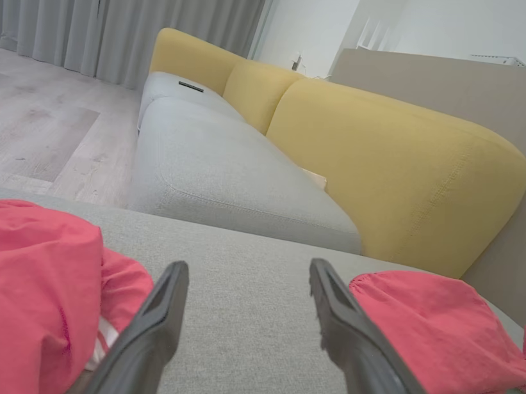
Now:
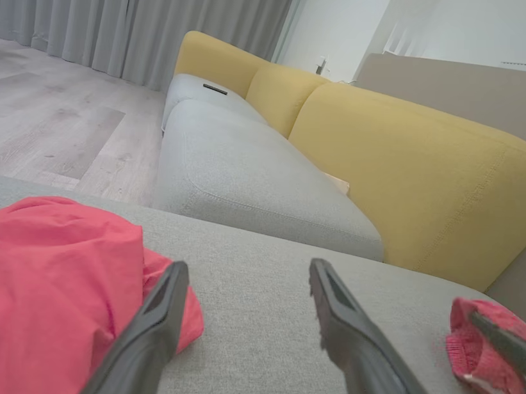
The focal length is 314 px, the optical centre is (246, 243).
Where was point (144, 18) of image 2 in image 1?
[117, 15]
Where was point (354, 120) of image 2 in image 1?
[329, 115]
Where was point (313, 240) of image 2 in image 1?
[290, 235]
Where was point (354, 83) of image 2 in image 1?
[329, 78]
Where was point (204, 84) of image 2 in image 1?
[180, 82]
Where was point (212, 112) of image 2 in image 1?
[187, 110]
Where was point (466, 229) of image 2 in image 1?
[439, 220]
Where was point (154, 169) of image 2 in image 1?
[131, 169]
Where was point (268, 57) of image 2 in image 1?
[244, 54]
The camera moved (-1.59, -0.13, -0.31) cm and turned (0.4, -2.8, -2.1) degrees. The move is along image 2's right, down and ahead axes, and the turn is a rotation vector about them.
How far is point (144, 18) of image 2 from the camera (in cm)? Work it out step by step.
In image 1: (117, 15)
Lens distortion: too large to triangulate
Depth by eye ≈ 296.8 cm
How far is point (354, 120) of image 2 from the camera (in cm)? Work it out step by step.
In image 1: (329, 115)
Lens distortion: small
Without the rotation = (329, 115) rotated by (-0.4, 2.8, 2.1) degrees = (350, 119)
Parallax in x = 350 − 354 = -4 px, too small to triangulate
Depth by eye ≈ 114.9 cm
